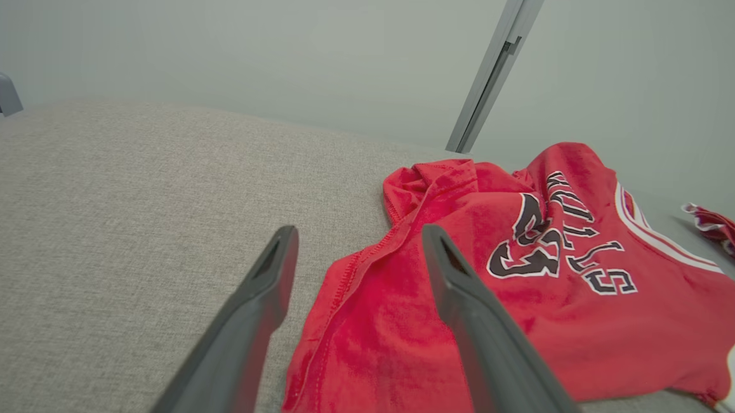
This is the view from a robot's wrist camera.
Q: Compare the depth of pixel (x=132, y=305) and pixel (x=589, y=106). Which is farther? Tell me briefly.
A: From the camera's viewpoint, the farther of pixel (x=132, y=305) and pixel (x=589, y=106) is pixel (x=589, y=106).
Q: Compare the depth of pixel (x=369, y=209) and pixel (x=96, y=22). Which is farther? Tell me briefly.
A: From the camera's viewpoint, the farther of pixel (x=369, y=209) and pixel (x=96, y=22) is pixel (x=96, y=22).
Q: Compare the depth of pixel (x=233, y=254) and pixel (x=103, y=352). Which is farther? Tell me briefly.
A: From the camera's viewpoint, the farther of pixel (x=233, y=254) and pixel (x=103, y=352) is pixel (x=233, y=254).
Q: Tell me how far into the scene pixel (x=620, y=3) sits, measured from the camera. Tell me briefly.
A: The estimated depth of pixel (x=620, y=3) from the camera is 57.3 cm.
